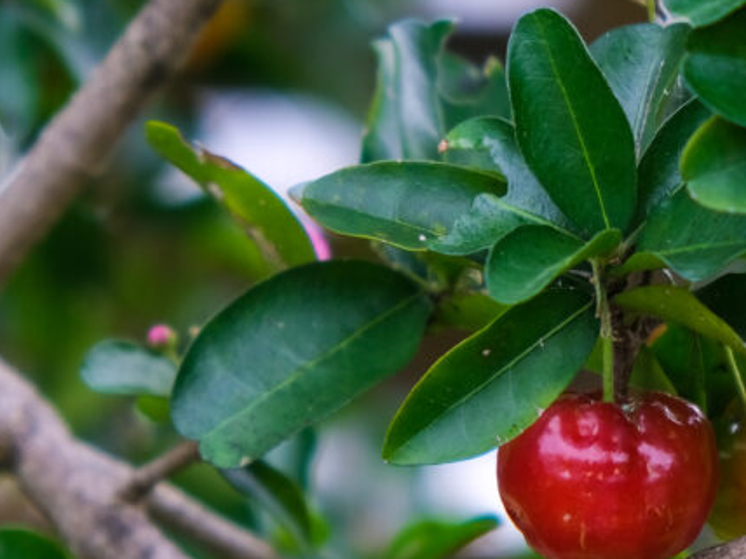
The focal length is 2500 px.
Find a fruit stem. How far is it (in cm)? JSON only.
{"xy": [605, 333], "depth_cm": 24.3}
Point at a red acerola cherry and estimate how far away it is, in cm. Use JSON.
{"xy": [610, 479], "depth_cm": 24.1}
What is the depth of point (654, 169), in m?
0.247
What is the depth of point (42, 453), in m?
0.333
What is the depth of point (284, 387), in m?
0.259
